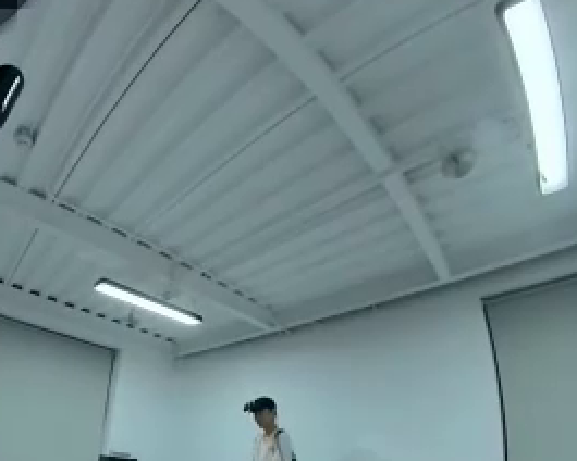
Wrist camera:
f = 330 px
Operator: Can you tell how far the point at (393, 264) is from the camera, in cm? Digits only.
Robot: 304.1
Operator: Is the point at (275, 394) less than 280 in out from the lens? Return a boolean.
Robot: true
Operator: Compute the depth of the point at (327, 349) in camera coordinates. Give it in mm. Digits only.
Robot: 3297
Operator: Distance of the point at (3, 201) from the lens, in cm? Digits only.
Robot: 178.6
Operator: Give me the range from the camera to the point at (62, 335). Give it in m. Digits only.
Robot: 3.360
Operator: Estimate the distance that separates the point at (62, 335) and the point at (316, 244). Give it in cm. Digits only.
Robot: 330.8
